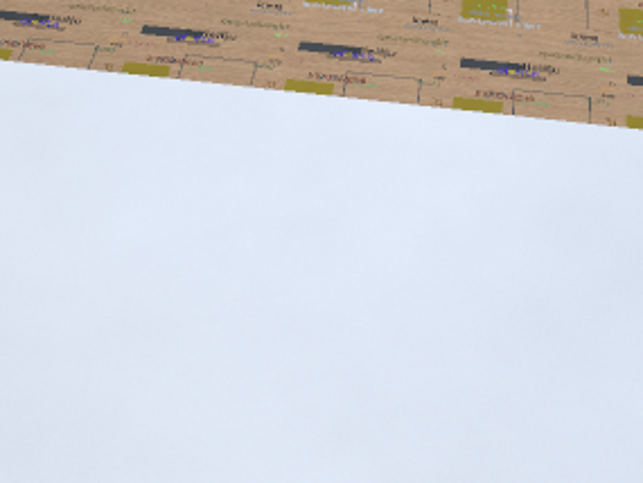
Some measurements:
[request] Report the depth value at the point at 628,154. I need it in cm.
[reply] 24.4 centimetres
[request] what is distance of the point at 161,391 to the camera
I need it in cm.
[reply] 20.0 centimetres
[request] How long would a straight line from the point at 569,256 to the point at 152,129 be? I need it in cm.
[reply] 10.7 centimetres
[request] From where this photo was taken, how far away is the point at 569,256? I need it in cm.
[reply] 22.4 centimetres
[request] Does the gap between the lens and the point at 443,156 exceed 20 centimetres? (Y/N)
[reply] Y
[request] What distance separates the point at 152,129 from the camera? I need it in cm.
[reply] 24.7 centimetres
